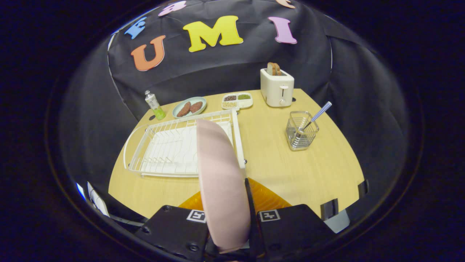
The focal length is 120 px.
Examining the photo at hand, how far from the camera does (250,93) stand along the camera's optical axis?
0.707 m

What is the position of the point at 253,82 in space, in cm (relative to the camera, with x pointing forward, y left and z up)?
(72.4, -11.9, 40.6)

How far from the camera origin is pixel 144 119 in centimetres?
63.7

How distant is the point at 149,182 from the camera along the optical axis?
0.964ft

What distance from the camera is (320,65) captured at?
56.0cm

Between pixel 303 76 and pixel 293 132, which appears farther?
pixel 303 76

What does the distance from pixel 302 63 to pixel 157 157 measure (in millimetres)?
1070

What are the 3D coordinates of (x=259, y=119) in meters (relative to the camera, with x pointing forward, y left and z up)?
(0.484, -0.103, 0.074)

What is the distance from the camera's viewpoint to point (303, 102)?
57.3cm

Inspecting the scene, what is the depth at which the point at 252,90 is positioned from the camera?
769mm

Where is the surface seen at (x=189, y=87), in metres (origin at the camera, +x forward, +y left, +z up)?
(0.710, 0.326, 0.366)

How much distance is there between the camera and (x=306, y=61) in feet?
1.871

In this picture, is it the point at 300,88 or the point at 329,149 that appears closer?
the point at 329,149

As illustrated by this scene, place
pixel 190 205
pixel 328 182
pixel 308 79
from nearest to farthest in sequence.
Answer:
pixel 190 205
pixel 328 182
pixel 308 79

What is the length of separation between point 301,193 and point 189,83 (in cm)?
87.7

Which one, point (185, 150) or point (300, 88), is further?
point (300, 88)

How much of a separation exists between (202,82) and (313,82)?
86.3 cm

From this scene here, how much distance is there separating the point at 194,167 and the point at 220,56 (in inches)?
28.07

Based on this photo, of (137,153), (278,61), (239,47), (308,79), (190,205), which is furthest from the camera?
(308,79)

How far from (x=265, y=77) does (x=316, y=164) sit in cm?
44.7

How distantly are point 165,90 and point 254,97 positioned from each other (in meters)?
0.638

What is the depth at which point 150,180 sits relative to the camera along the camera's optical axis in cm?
30.2

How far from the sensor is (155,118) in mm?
618
